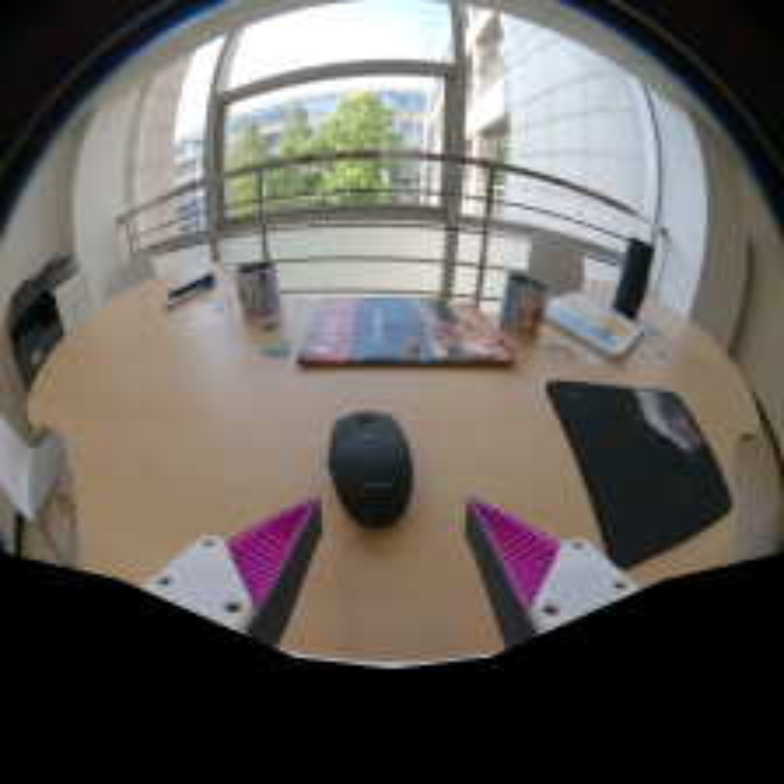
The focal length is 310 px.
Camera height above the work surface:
21 cm.
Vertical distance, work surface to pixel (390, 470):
3 cm.
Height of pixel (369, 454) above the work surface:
4 cm.
